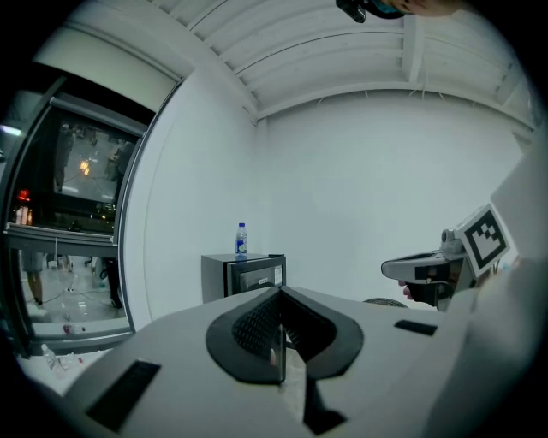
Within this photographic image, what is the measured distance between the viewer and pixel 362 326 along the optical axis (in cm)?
4.3

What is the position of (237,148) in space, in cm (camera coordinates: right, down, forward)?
(-37.9, -72.1, 116.7)

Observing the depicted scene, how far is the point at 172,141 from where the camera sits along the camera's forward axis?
624 mm

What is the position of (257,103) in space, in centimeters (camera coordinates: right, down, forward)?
(-24.2, -156.3, 136.0)

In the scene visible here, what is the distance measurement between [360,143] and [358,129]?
175 millimetres

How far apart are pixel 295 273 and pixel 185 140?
1351mm

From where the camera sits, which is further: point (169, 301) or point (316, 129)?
point (316, 129)

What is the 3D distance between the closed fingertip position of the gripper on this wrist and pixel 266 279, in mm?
583

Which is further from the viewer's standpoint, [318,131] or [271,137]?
[271,137]

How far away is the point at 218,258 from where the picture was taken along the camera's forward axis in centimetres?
61.4

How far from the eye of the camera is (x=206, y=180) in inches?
33.85

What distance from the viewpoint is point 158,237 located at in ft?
1.824

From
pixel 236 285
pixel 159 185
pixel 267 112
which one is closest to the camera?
pixel 236 285

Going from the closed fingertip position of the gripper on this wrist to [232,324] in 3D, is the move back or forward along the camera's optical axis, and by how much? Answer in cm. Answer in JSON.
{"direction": "back", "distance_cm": 5.7}

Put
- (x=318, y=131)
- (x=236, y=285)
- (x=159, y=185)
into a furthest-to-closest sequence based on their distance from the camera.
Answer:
1. (x=318, y=131)
2. (x=159, y=185)
3. (x=236, y=285)

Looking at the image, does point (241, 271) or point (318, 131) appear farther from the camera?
point (318, 131)

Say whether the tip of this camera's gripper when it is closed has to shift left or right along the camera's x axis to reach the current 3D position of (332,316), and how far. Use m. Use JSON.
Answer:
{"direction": "right", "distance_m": 0.023}

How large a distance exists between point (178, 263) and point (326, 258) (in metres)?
1.042

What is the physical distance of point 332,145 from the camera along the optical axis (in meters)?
1.067

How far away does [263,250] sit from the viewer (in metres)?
1.203

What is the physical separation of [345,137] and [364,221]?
81.0 centimetres

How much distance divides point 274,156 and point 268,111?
2.283 ft

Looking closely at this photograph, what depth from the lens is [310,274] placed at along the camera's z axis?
3.352ft

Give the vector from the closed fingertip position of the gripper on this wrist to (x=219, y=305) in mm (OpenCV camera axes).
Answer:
(-45, 3, -38)

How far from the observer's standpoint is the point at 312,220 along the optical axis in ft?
3.547

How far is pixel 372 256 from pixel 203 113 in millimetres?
1770

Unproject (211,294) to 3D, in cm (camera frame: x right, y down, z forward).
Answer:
(-35.1, 40.7, 60.4)
